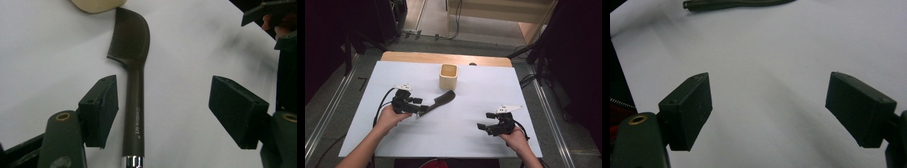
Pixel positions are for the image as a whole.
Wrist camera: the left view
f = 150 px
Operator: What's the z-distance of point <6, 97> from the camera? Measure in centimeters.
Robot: About 12.3 centimeters.
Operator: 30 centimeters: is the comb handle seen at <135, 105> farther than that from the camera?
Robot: No.
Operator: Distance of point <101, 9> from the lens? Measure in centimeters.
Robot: About 19.6 centimeters.
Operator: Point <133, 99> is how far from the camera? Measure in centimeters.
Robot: About 14.9 centimeters.
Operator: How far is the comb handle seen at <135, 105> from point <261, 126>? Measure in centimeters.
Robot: About 10.0 centimeters.
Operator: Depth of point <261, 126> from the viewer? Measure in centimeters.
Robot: About 7.2 centimeters.
